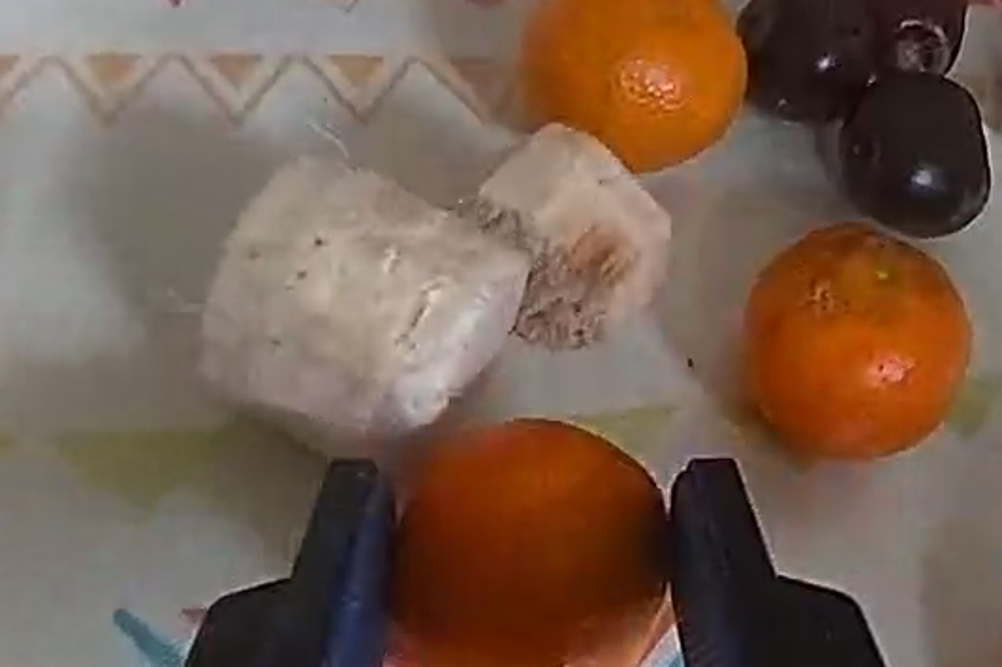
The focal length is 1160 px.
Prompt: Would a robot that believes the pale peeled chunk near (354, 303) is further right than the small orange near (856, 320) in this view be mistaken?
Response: yes

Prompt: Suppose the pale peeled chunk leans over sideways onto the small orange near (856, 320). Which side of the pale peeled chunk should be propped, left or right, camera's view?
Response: right

